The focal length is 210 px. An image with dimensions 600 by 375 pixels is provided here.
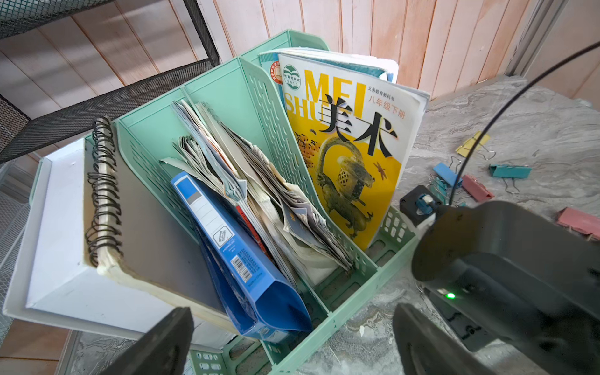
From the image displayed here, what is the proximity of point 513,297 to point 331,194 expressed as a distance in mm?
269

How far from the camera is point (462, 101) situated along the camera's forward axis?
0.553m

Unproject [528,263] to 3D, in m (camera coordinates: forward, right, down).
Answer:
(0.102, 0.105, 0.033)

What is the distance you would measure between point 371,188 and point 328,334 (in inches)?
7.56

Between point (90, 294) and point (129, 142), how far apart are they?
150 mm

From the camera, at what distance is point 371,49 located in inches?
18.59

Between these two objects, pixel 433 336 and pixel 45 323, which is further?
pixel 45 323

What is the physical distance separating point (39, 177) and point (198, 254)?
0.517 feet

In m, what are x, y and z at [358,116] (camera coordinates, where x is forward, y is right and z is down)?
(0.245, 0.065, -0.075)

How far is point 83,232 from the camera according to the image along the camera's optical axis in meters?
0.138

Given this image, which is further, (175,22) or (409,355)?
(175,22)

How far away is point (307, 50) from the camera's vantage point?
26.7 centimetres

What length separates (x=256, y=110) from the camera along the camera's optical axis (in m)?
0.323

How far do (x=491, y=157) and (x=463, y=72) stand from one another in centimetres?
26.5

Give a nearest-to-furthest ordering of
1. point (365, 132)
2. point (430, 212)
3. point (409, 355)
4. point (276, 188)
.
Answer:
1. point (409, 355)
2. point (276, 188)
3. point (430, 212)
4. point (365, 132)

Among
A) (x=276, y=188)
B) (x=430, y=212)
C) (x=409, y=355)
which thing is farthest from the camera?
(x=430, y=212)

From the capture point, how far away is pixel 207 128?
20.4cm

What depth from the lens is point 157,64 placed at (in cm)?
38.0

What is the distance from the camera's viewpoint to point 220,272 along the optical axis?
8.68 inches

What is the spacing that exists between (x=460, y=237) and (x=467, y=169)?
38.8cm

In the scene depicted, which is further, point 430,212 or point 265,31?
point 265,31

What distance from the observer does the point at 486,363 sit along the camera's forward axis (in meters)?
0.266

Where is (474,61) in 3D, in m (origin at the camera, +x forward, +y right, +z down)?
(0.563, 0.440, -0.298)
